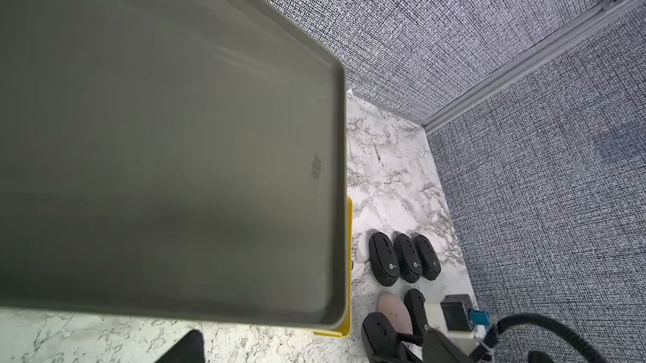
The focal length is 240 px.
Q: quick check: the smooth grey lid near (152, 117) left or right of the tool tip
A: left
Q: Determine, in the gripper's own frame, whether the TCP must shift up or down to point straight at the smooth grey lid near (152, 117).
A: up
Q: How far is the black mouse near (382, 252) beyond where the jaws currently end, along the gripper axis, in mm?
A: 302 millimetres
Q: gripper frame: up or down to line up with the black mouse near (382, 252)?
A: down
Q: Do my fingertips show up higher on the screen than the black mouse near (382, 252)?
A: no
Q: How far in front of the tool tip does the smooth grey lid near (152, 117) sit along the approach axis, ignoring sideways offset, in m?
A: 0.055 metres
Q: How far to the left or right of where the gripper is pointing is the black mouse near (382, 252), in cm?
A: right: 14.1 centimetres
